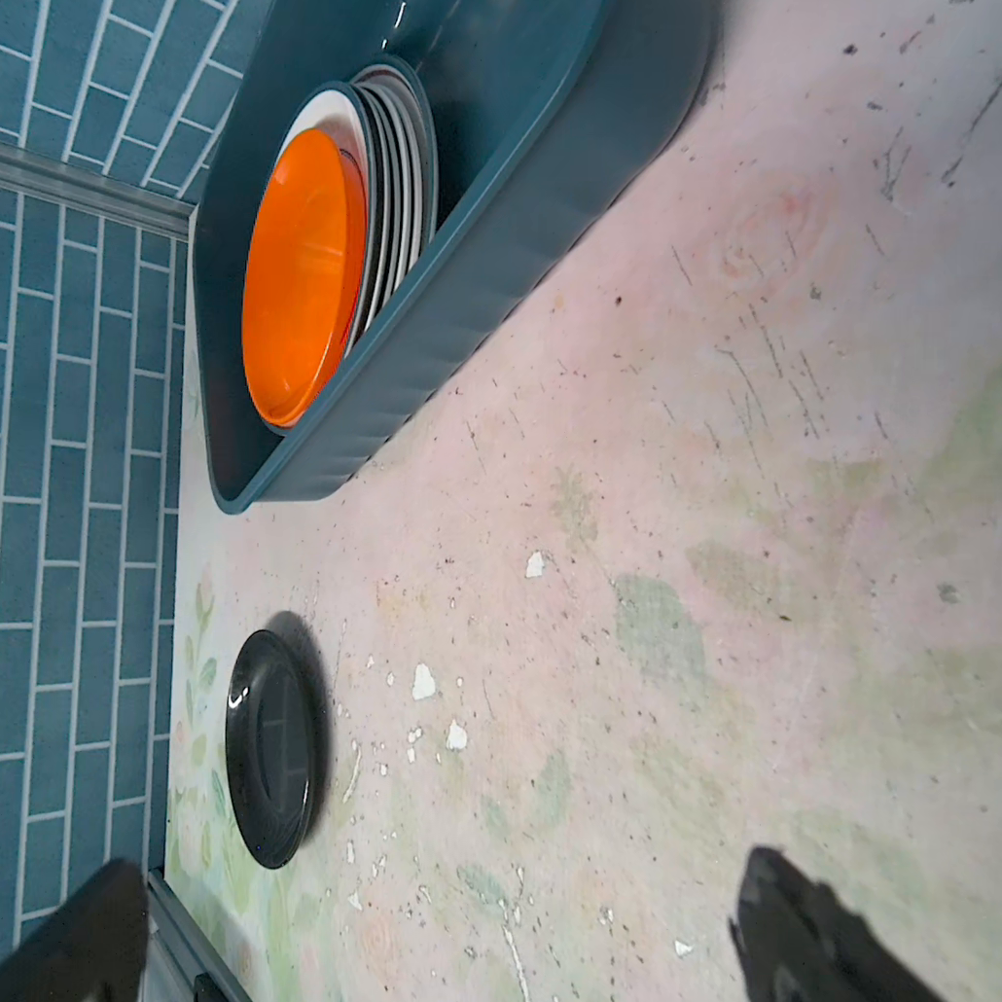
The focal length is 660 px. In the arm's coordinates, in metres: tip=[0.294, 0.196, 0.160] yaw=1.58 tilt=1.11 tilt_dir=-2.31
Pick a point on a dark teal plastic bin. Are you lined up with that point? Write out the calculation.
Dark teal plastic bin: at (490, 254)
Spot straight below the gripper: (874, 771)
Error right in the image ≈ -0.088 m
Error up in the image ≈ 0.167 m
Image right, in the arm's axes = (cos(yaw), sin(yaw)) = (cos(1.58), sin(1.58)) = (-0.009, 1.000)
Image up, in the arm's axes = (-sin(yaw), cos(yaw)) = (-1.000, -0.009)
Move = error right · image right + error up · image up = -0.088 · (-0.009, 1.000) + 0.167 · (-1.000, -0.009) = (-0.166, -0.090) m
Goal = tip + move = (0.294, 0.196) + (-0.166, -0.090) = (0.128, 0.106) m
Distance to move = √((-0.166)² + (-0.090)²) = 0.189 m
Lined up (within 0.02 m)? 0.189 ≥ 0.02, so no
